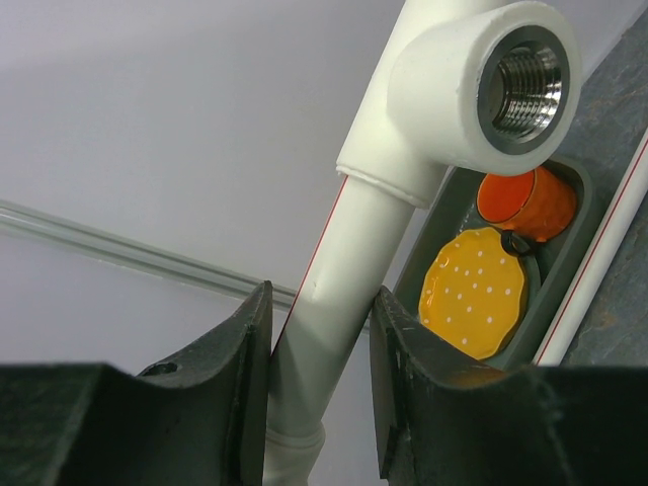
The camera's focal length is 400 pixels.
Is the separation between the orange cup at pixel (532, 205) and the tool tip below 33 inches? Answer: yep
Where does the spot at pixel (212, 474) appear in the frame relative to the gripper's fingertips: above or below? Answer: In the frame, the spot at pixel (212, 474) is below the gripper's fingertips.
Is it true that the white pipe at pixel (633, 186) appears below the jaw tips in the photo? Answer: Nope.
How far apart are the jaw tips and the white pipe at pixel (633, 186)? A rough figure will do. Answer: My estimate: 42 centimeters.
